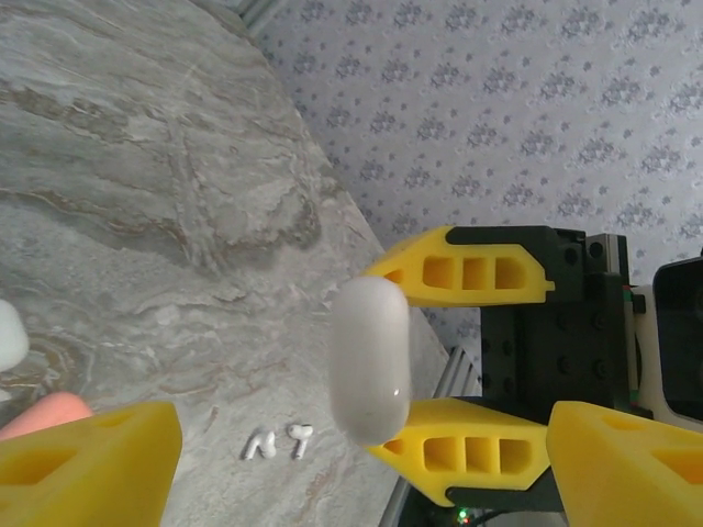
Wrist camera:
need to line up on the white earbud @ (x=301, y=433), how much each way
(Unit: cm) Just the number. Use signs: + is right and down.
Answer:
[-5, 25]
